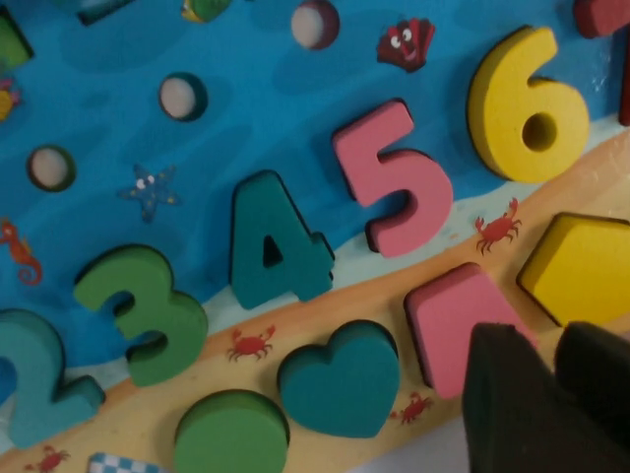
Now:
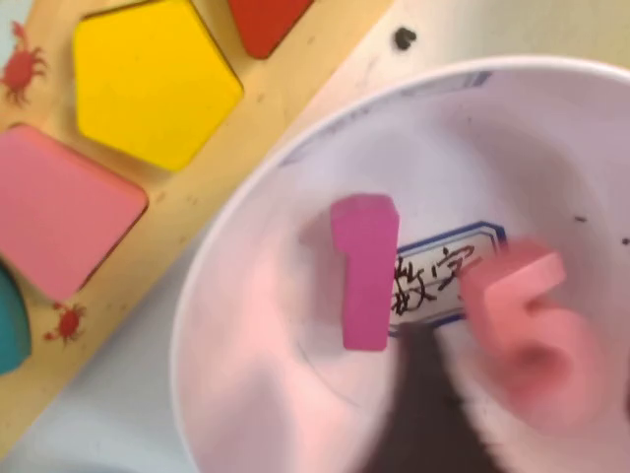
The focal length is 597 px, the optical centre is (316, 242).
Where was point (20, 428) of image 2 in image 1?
out of view
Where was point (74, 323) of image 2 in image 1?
[417, 411]
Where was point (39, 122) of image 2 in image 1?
[490, 268]
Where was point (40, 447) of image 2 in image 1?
out of view
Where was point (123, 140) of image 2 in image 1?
[556, 307]
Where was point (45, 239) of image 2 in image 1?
[463, 354]
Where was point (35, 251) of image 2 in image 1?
[450, 360]
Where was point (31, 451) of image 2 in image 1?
out of view
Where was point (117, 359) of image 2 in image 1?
[430, 446]
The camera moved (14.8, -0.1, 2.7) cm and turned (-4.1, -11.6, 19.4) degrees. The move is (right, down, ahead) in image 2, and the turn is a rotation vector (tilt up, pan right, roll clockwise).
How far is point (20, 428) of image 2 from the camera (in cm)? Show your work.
Match in image 1: out of view, so can't triangulate
Estimated depth ≈ 17.1 cm
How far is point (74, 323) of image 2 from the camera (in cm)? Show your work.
Match in image 1: (417, 411)
Lens distortion: small
With the camera's turn undone = (417, 411) rotated by (4.1, 11.6, -19.4) degrees = (590, 310)
Parallax in x = 590 - 74 = 516 px
Pixels from centre = 590 - 316 = 274 px
Depth = (focal length · move right - pixels from centre · move ahead) / parallax = (597 · 14.8 - 274 · 2.7) / 516 = (8835.6 - 739.8) / 516 = 8095.8 / 516 = 15.7 cm
